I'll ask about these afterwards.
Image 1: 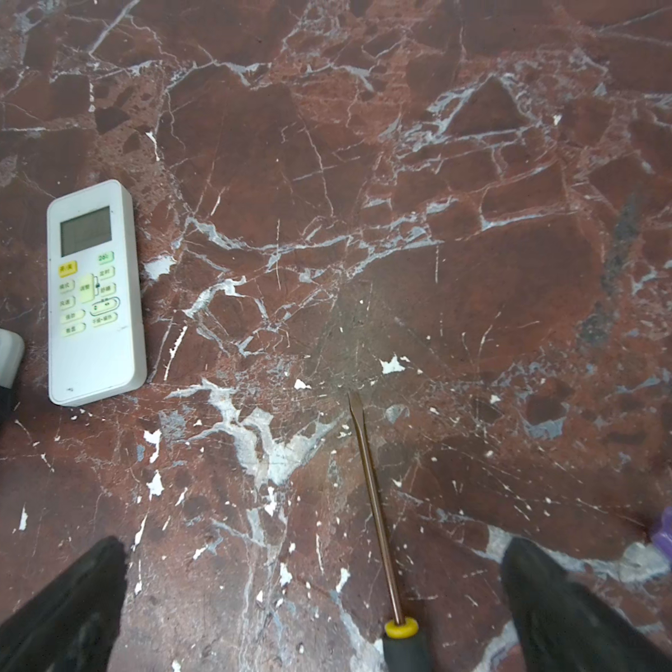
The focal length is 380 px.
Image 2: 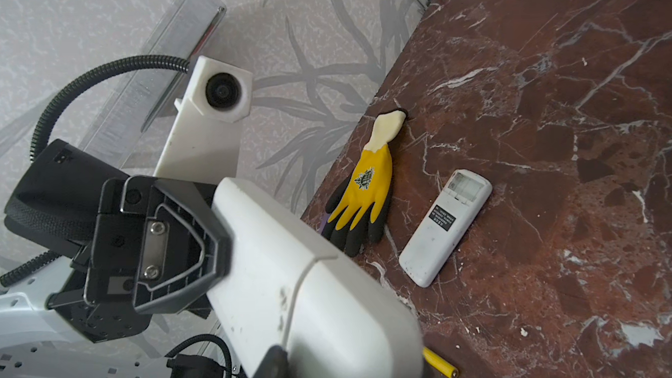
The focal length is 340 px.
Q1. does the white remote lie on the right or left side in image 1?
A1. left

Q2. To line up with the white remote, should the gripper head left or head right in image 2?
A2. right

